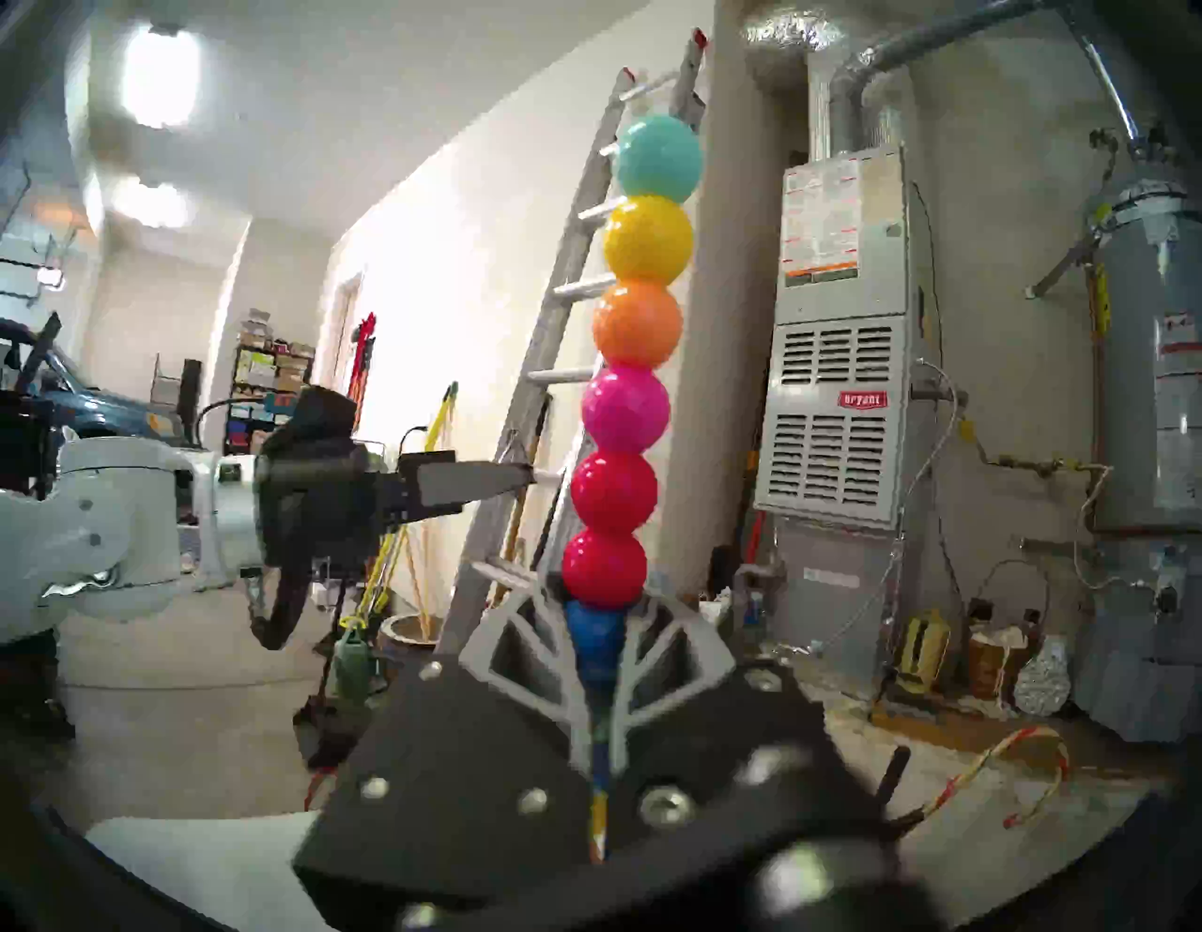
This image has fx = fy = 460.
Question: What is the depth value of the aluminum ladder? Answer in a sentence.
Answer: In this image, the depth of the aluminum ladder is roughly 1315 millimetres.

